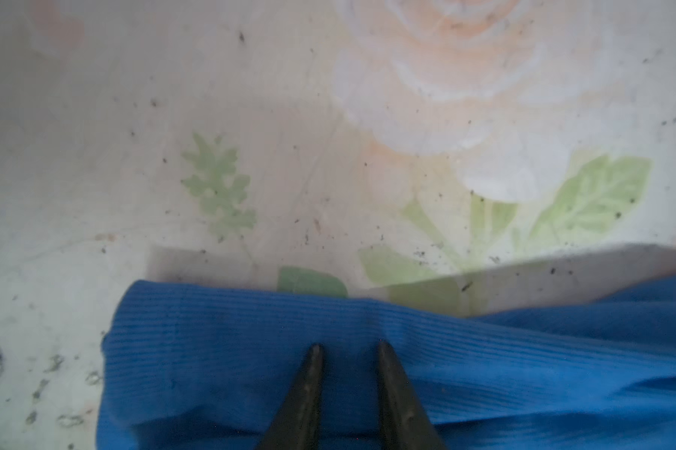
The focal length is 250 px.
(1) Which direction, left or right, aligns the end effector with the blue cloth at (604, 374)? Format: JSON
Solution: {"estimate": "right"}
